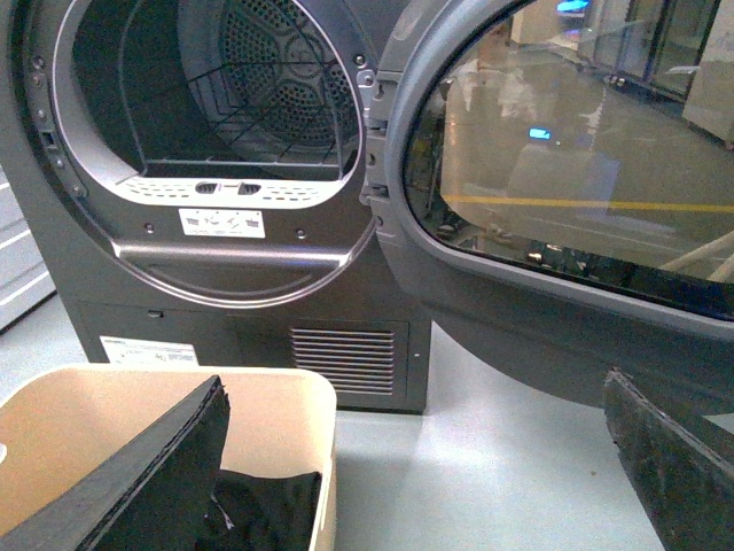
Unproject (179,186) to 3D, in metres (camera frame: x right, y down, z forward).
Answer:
(-0.269, -0.135, 0.652)

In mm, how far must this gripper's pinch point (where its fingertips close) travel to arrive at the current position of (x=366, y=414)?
723

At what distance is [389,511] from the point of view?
630 millimetres

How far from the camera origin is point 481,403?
816 mm

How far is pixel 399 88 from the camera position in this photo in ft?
1.34

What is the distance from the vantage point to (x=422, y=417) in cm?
78.9

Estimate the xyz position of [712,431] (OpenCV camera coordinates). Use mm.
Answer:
(58, 25, 76)

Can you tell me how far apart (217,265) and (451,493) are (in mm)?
470

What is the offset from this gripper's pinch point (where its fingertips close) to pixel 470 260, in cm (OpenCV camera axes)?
(9.0, -4.2, 33.2)

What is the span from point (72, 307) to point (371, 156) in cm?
54.9

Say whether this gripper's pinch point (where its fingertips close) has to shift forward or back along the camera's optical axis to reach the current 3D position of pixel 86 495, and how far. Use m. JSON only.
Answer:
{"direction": "back", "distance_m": 0.034}

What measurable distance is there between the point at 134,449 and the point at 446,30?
386 millimetres

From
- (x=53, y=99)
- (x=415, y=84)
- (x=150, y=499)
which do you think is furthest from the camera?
(x=53, y=99)

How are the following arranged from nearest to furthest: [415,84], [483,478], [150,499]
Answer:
[150,499], [415,84], [483,478]

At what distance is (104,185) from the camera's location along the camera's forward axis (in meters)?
0.61

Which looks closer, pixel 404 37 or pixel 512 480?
pixel 404 37

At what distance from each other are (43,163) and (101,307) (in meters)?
0.22

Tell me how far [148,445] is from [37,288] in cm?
131.9

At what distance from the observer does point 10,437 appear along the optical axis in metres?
0.51

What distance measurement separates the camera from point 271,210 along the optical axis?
60.9 cm

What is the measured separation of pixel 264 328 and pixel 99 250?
0.26m

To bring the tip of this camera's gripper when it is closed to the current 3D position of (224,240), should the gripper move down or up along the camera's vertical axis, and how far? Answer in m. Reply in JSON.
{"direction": "up", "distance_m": 0.079}

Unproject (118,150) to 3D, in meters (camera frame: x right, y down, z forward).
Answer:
(-0.360, -0.188, 0.655)

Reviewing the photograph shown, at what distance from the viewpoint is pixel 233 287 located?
0.67m

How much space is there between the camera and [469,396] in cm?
83.1

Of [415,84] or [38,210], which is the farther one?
[38,210]

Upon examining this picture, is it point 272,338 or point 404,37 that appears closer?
point 404,37
